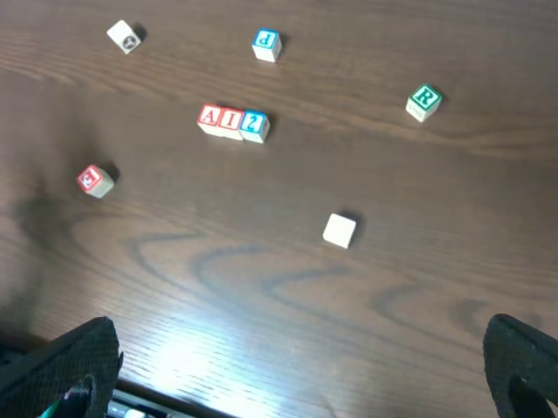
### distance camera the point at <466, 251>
The point at <466, 251> sits about 437 millimeters away.

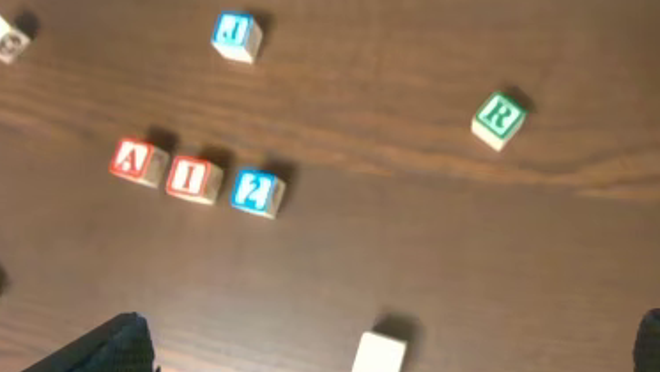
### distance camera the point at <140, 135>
The point at <140, 135> sits about 521 millimeters away.

